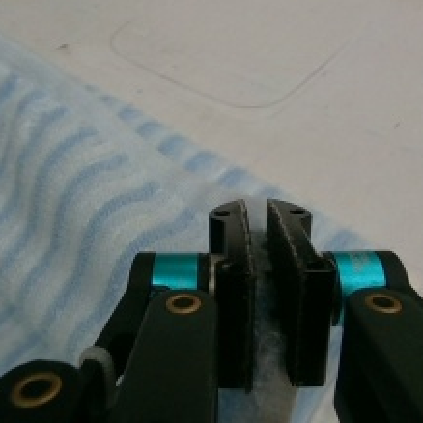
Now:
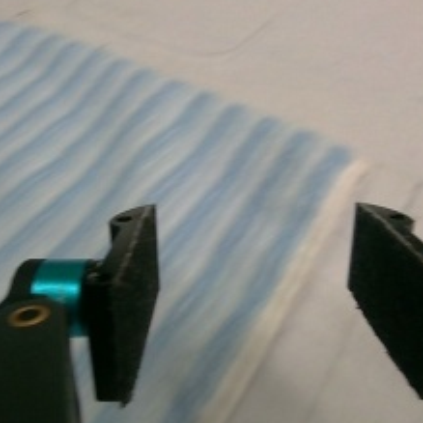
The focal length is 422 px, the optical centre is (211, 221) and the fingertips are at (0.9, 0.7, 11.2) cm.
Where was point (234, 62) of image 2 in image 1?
[277, 120]
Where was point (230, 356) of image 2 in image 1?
out of view
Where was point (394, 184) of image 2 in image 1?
out of view
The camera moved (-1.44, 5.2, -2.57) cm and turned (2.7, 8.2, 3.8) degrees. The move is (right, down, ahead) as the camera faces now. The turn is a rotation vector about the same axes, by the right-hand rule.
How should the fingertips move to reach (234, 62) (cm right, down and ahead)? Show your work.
Match in image 1: (277, 120)
Lens distortion: small
Corrected for the turn = (277, 120) rotated by (-2.7, -8.2, -3.8) degrees = (210, 140)
Disparity in y = 140 - 62 = 78 px
Pixels from centre = 140 - 221 = -81 px
Depth = (focal length · move down - pixels from centre · move ahead) / disparity = (422 · 5.2 - (-81) · (-2.57)) / 78 = (2194.4 - 208.17) / 78 = 1986.23 / 78 = 25.5 cm
Right of the camera = (x - centre x) · depth / focal length = (234 - 211) · 25.5 / 422 = 1.4 cm
Down from the camera = (y - centre y) · depth / focal length = (62 - 221) · 25.5 / 422 = -9.6 cm
From the fingertips = (right, down, depth) - fingertips = (1.4, -9.6, 25.5) - (0.9, 0.7, 11.2) = (0.5, -10.3, 14.3) cm
Between the fingers? no
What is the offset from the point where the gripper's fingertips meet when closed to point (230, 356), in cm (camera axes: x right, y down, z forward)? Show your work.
Match in image 1: out of view, so can't triangulate
Estimated depth ≈ 14.3 cm
Right of the camera = (x - centre x) · depth / focal length = (230 - 211) · 14.3 / 422 = 0.6 cm
Down from the camera = (y - centre y) · depth / focal length = (356 - 221) · 14.3 / 422 = 4.6 cm
From the fingertips = (right, down, depth) - fingertips = (0.6, 4.6, 14.3) - (0.9, 0.7, 11.2) = (-0.3, 3.9, 3.1) cm
Between the fingers? no
